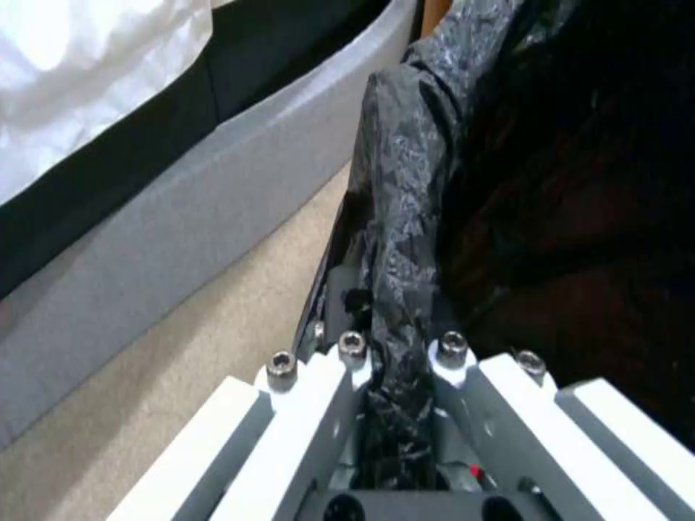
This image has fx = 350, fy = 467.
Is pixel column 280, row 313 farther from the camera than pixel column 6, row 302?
Yes
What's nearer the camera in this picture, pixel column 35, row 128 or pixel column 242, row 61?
Pixel column 35, row 128 and pixel column 242, row 61 differ in depth, and the closer of them is pixel column 35, row 128.
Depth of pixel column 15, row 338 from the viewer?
Seen from the camera, pixel column 15, row 338 lies at a depth of 0.403 m.
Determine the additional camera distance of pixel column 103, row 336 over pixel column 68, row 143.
Measured from the camera, pixel column 103, row 336 sits behind pixel column 68, row 143 by 0.172 m.
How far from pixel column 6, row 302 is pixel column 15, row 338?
From pixel column 15, row 338 to pixel column 6, row 302 it is 0.042 m.
